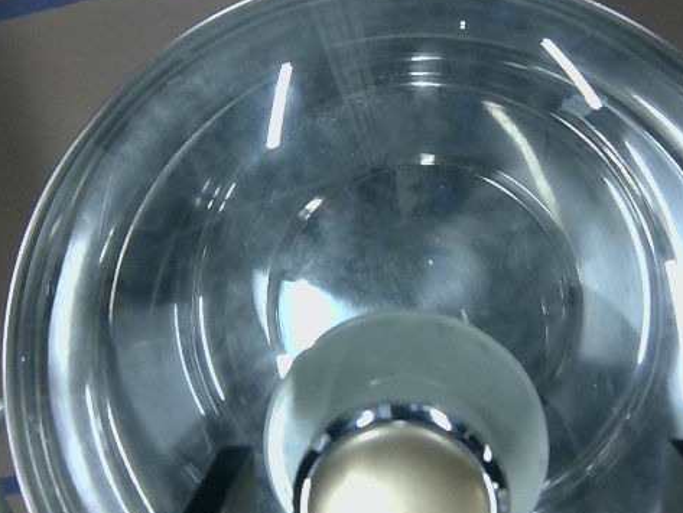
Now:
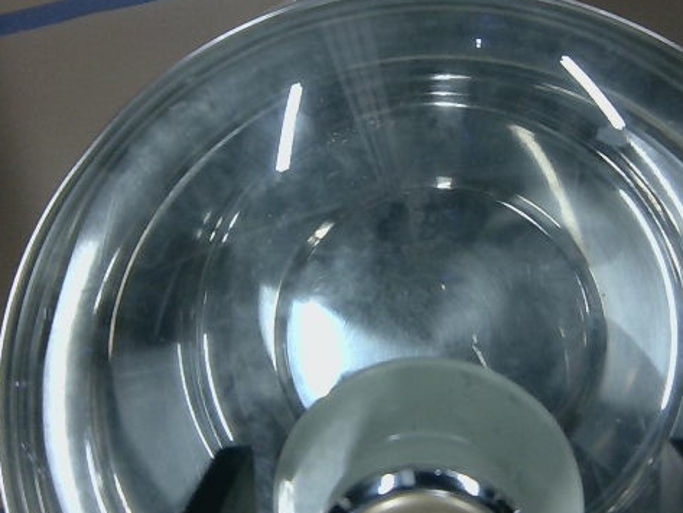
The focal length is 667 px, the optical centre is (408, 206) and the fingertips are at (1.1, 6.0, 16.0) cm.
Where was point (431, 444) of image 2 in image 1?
[408, 386]
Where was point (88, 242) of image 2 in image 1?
[90, 209]
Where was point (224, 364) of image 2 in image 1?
[218, 318]
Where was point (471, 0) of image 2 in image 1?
out of view
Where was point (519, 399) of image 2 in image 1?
[488, 347]
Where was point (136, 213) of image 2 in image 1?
[136, 180]
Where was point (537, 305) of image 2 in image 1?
[517, 276]
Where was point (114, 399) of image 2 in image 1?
[114, 353]
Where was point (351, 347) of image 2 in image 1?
[340, 316]
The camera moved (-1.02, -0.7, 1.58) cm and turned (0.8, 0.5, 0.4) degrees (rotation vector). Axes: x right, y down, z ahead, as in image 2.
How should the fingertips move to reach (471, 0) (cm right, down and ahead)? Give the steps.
Same point in image 1: out of view, so can't triangulate
Estimated depth ≈ 17.9 cm
Right of the camera = (x - centre x) * depth / focal length = (471 - 408) * 17.9 / 667 = 1.7 cm
Down from the camera = (y - centre y) * depth / focal length = (0 - 206) * 17.9 / 667 = -5.5 cm
From the fingertips = (right, down, depth) - fingertips = (1.7, -5.5, 17.9) - (1.1, 6.0, 16.0) = (0.6, -11.5, 1.9) cm
Is that point where the fingertips would close? no
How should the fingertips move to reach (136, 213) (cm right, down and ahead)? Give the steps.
Same point in image 1: (136, 180)
Lens distortion: small
With the camera's turn undone = (136, 180) rotated by (-0.8, -0.5, -0.4) degrees = (129, 191)
Parallax in y = 191 - 213 = -22 px
Pixels from centre = 191 - 206 = -15 px
Depth = (focal length * move down - pixels from centre * move ahead) / parallax = (667 * (-0.7) - (-15) * 1.58) / (-22) = (-466.9 - (-23.7)) / (-22) = -443.2 / (-22) = 20.1 cm
Right of the camera = (x - centre x) * depth / focal length = (136 - 408) * 20.1 / 667 = -8.2 cm
Down from the camera = (y - centre y) * depth / focal length = (213 - 206) * 20.1 / 667 = 0.2 cm
From the fingertips = (right, down, depth) - fingertips = (-8.2, 0.2, 20.1) - (1.1, 6.0, 16.0) = (-9.3, -5.8, 4.1) cm
Is that point where the fingertips would close? no
